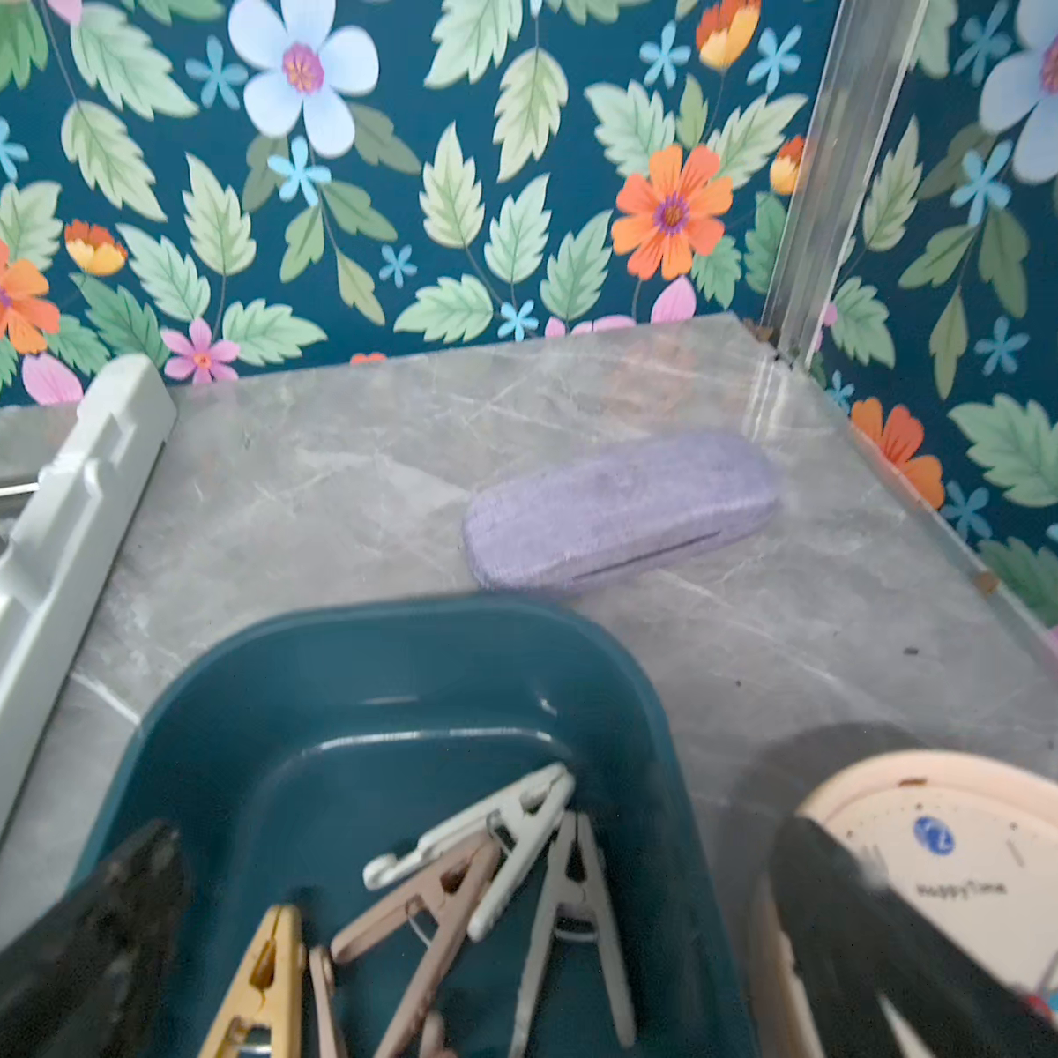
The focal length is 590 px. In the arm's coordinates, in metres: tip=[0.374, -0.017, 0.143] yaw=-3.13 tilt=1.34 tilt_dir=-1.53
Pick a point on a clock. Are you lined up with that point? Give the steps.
Clock: pixel (1020, 879)
Spot straight below the gripper: (504, 1036)
Gap right in the picture: about 0.143 m
Gap up in the picture: about 0.026 m
Picture right, in the arm's axes = (cos(yaw), sin(yaw)) = (cos(-3.13), sin(-3.13)) = (-1.000, -0.012)
Picture up, in the arm's axes = (-sin(yaw), cos(yaw)) = (0.012, -1.000)
Move = gap right * picture right + gap up * picture up = 0.143 * (-1.000, -0.012) + 0.026 * (0.012, -1.000) = (-0.143, -0.028) m
New position = tip + move = (0.374, -0.017) + (-0.143, -0.028) = (0.231, -0.045) m
Length of the move = sqrt((-0.143)^2 + (-0.028)^2) = 0.146 m
Lined up (within 0.02 m)? 0.146 >= 0.02, so no
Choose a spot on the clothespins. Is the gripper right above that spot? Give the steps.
Clothespins: pixel (470, 907)
Spot straight below the gripper: (504, 1036)
Gap right in the picture: about -0.009 m
Gap up in the picture: about 0.027 m
Picture right, in the arm's axes = (cos(yaw), sin(yaw)) = (cos(-3.13), sin(-3.13)) = (-1.000, -0.012)
Picture up, in the arm's axes = (-sin(yaw), cos(yaw)) = (0.012, -1.000)
Move = gap right * picture right + gap up * picture up = -0.009 * (-1.000, -0.012) + 0.027 * (0.012, -1.000) = (0.009, -0.027) m
New position = tip + move = (0.374, -0.017) + (0.009, -0.027) = (0.383, -0.044) m
Length of the move = sqrt(0.009^2 + (-0.027)^2) = 0.028 m
Lined up (within 0.02 m)? 0.028 >= 0.02, so no
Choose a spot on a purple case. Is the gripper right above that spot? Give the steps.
Purple case: pixel (616, 513)
Spot straight below the gripper: (504, 1036)
Gap right in the picture: about 0.060 m
Gap up in the picture: about 0.171 m
Picture right, in the arm's axes = (cos(yaw), sin(yaw)) = (cos(-3.13), sin(-3.13)) = (-1.000, -0.012)
Picture up, in the arm's axes = (-sin(yaw), cos(yaw)) = (0.012, -1.000)
Move = gap right * picture right + gap up * picture up = 0.060 * (-1.000, -0.012) + 0.171 * (0.012, -1.000) = (-0.058, -0.172) m
New position = tip + move = (0.374, -0.017) + (-0.058, -0.172) = (0.316, -0.189) m
Length of the move = sqrt((-0.058)^2 + (-0.172)^2) = 0.182 m
Lined up (within 0.02 m)? 0.182 >= 0.02, so no
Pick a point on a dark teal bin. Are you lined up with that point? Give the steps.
Dark teal bin: pixel (379, 695)
Spot straight below the gripper: (504, 1036)
Gap right in the picture: about -0.042 m
Gap up in the picture: about 0.090 m
Picture right, in the arm's axes = (cos(yaw), sin(yaw)) = (cos(-3.13), sin(-3.13)) = (-1.000, -0.012)
Picture up, in the arm's axes = (-sin(yaw), cos(yaw)) = (0.012, -1.000)
Move = gap right * picture right + gap up * picture up = -0.042 * (-1.000, -0.012) + 0.090 * (0.012, -1.000) = (0.043, -0.089) m
New position = tip + move = (0.374, -0.017) + (0.043, -0.089) = (0.417, -0.106) m
Length of the move = sqrt(0.043^2 + (-0.089)^2) = 0.099 m
Lined up (within 0.02 m)? 0.099 >= 0.02, so no
